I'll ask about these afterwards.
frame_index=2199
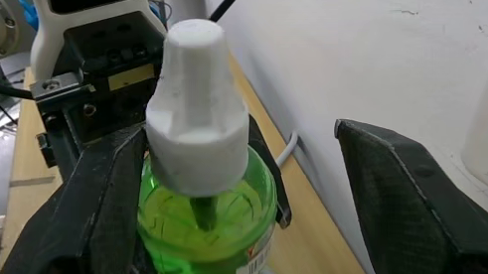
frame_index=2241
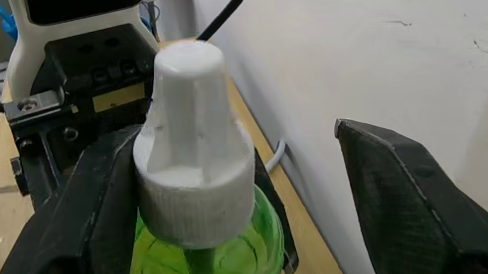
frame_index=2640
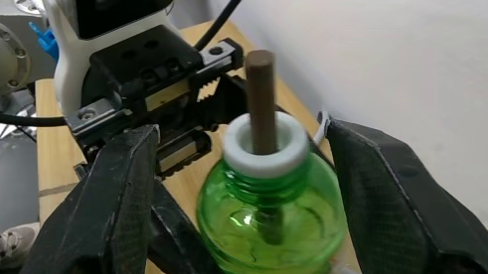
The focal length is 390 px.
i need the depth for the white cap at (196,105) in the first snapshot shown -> Around 0.091 metres.
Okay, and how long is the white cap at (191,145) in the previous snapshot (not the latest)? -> Around 0.047 metres.
